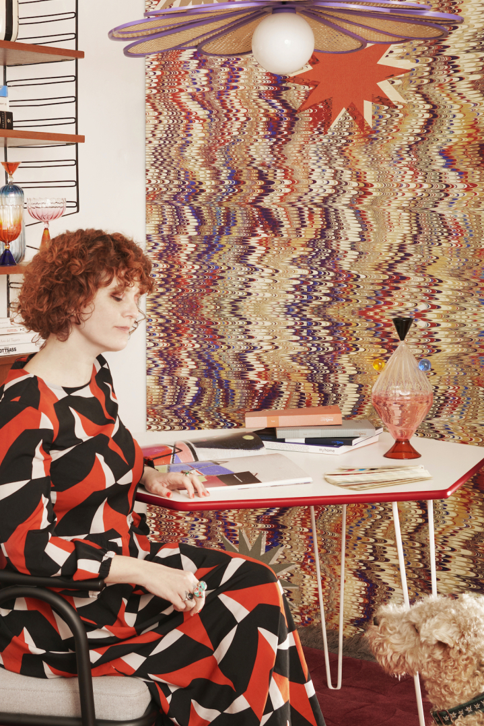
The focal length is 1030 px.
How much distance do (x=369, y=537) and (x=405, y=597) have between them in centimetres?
102

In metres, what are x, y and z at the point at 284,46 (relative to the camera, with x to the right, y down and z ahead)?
(0.10, -0.76, 2.49)

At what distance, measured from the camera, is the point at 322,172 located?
3469 mm

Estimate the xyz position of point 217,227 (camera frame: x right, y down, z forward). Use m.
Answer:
(-0.09, -0.47, 3.63)

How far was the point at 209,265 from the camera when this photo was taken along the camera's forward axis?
12.0ft

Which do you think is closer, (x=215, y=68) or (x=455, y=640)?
(x=455, y=640)

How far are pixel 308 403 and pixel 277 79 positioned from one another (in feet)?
3.63

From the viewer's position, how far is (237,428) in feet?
12.0

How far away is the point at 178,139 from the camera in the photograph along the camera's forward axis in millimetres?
3663

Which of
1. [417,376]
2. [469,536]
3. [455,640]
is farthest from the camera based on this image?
[469,536]

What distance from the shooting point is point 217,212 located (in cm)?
363

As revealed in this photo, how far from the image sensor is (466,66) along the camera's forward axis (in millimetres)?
3246

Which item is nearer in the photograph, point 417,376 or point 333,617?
point 417,376

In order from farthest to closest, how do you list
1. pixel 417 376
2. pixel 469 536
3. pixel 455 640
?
pixel 469 536 → pixel 417 376 → pixel 455 640

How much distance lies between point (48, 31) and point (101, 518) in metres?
1.88

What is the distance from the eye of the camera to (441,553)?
3.38 metres

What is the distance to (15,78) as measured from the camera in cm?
331

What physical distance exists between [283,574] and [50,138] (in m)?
1.66

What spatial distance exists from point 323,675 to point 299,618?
1.18 feet

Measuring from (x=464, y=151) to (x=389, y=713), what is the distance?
171 centimetres

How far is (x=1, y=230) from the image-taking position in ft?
9.95

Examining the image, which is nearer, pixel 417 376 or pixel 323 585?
pixel 417 376

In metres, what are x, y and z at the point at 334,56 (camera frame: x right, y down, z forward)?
(0.30, -1.00, 3.42)
